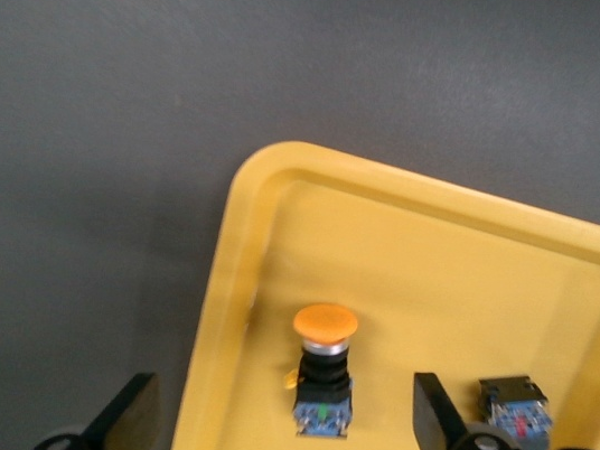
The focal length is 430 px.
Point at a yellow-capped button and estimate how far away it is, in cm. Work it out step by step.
Pixel: (327, 322)
Edge pixels: (293, 324), (357, 324)
Size in pixels = 357 - 293 = 64 px
Actual size ≈ 3.8 cm
Depth = focal length · actual size / size in pixels = 430 · 3.8 / 64 = 25.5 cm
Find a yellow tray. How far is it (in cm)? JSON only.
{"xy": [468, 284], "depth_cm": 27.2}
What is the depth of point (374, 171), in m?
0.233
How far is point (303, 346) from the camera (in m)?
0.260
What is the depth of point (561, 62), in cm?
24.3
